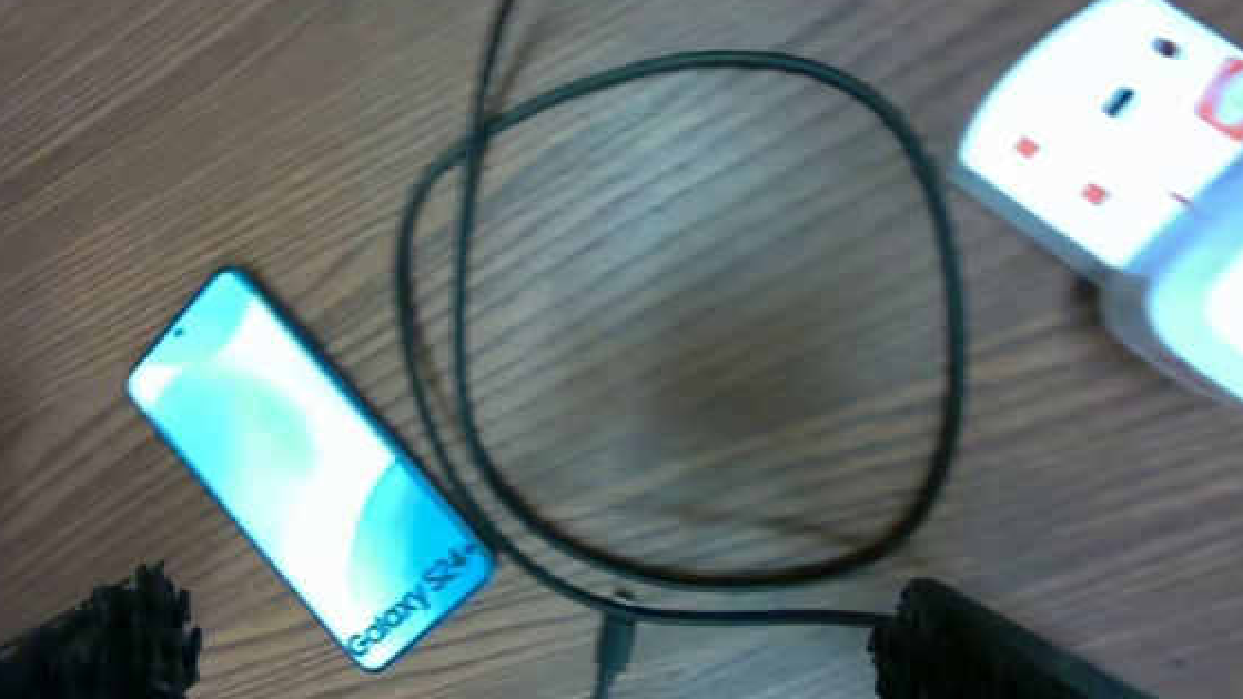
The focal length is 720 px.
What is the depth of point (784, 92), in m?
0.24
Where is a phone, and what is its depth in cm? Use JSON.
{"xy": [336, 504], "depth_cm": 27.5}
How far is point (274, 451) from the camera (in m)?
0.28
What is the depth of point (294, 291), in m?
0.28
